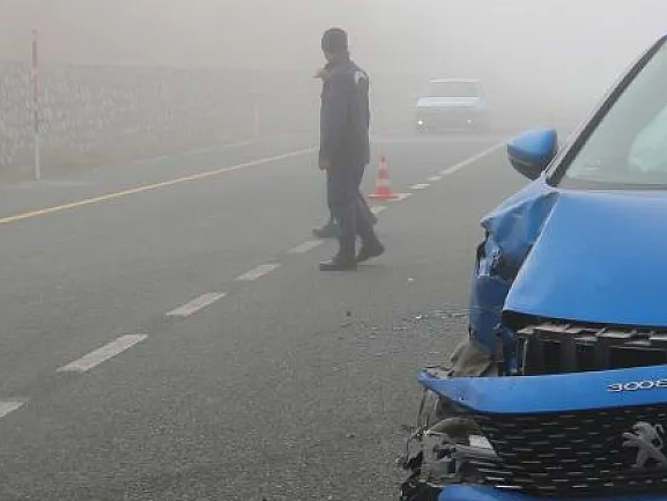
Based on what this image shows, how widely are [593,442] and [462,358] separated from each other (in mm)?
1077

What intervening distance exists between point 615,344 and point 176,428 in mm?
3571

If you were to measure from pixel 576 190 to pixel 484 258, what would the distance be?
1.27ft

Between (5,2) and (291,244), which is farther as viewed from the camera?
(5,2)

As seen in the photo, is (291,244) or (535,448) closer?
(535,448)

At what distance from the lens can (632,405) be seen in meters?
4.46

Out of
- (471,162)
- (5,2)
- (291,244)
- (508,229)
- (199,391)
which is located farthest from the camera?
(5,2)

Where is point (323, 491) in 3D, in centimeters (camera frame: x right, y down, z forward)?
(-3, 87, 660)

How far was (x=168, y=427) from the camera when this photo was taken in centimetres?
792

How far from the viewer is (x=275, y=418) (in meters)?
8.04

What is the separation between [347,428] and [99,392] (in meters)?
1.61

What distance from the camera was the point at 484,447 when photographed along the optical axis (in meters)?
4.82

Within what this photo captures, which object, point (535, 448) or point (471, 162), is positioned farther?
point (471, 162)

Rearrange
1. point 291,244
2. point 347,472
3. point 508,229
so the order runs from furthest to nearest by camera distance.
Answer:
point 291,244 > point 347,472 > point 508,229

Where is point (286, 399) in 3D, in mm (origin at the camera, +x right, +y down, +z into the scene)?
(-216, 694, 8492)

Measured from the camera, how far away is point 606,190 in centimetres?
582

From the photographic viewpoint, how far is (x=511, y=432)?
4710 mm

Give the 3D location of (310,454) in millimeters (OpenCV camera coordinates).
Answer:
(-88, 808, 7241)

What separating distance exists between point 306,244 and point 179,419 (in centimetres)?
810

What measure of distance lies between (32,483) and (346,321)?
4382 millimetres

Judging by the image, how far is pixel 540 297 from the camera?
4873 mm

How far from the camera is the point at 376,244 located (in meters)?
14.6

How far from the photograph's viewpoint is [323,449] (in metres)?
7.32
